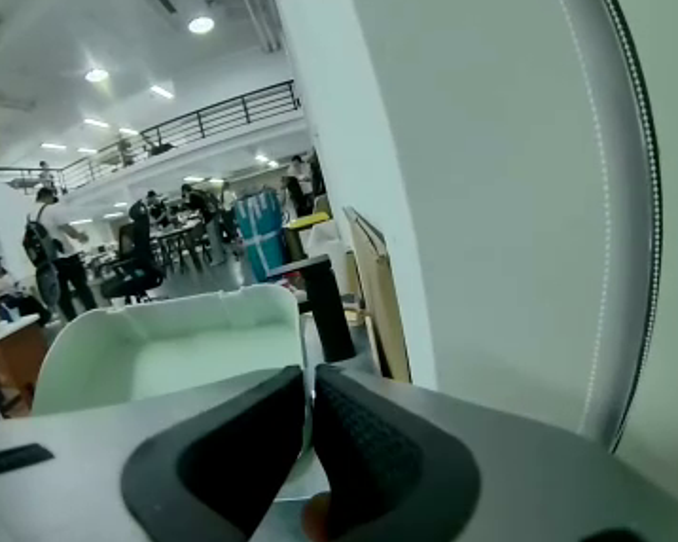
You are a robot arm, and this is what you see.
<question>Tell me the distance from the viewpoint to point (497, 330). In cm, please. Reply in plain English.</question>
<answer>In this image, the depth of point (497, 330) is roughly 20.5 cm.</answer>
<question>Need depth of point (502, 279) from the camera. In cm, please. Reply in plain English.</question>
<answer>From where the picture was taken, point (502, 279) is about 18.7 cm away.</answer>
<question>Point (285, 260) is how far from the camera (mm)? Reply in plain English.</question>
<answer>Point (285, 260) lies at roughly 2900 mm from the camera.</answer>
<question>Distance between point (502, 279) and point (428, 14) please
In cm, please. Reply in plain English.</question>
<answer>Between point (502, 279) and point (428, 14), the distance is 18.1 cm.</answer>
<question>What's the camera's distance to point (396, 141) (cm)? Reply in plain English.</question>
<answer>From the lens, point (396, 141) is about 15.5 cm away.</answer>
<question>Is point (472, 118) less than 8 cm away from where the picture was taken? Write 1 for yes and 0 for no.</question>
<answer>0</answer>
